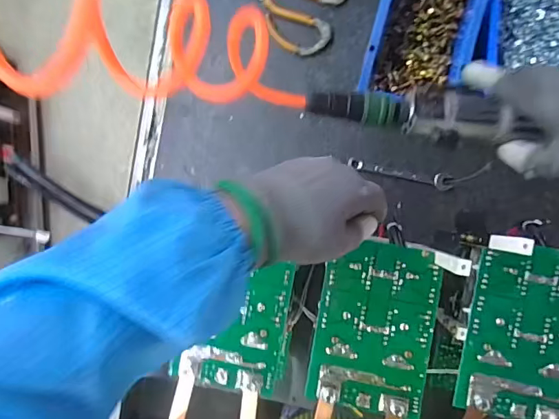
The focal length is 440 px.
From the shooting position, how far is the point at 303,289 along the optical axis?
0.55 m

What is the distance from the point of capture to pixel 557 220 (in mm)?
542

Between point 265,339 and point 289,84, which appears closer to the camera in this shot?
point 265,339

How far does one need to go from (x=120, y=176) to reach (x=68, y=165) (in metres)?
0.08

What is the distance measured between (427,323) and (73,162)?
51.6 cm

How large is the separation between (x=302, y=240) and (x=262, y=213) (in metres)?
0.04

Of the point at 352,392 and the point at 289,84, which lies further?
the point at 289,84

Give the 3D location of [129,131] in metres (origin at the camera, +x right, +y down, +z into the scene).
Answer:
(-0.211, -0.110, 0.624)

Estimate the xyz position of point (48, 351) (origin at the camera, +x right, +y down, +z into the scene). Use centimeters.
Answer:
(-11.5, 7.1, 22.2)

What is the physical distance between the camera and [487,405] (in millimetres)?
414

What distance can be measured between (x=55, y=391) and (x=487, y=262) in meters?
0.37

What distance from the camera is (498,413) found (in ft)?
1.36

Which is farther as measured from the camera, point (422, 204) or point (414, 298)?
point (422, 204)

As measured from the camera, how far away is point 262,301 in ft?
1.48

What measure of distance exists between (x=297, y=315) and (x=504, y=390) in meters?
0.23

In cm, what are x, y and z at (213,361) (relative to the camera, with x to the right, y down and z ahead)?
(-6.9, 15.7, 45.8)

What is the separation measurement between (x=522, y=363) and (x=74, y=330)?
391 mm

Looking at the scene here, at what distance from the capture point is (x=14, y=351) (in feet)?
0.71

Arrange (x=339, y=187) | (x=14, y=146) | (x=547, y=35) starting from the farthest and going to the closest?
(x=14, y=146) → (x=547, y=35) → (x=339, y=187)

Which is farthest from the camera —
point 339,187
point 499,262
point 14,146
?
point 14,146

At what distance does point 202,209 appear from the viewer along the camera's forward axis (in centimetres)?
26.0

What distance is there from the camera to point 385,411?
1.418 feet

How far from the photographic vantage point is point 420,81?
54.3cm
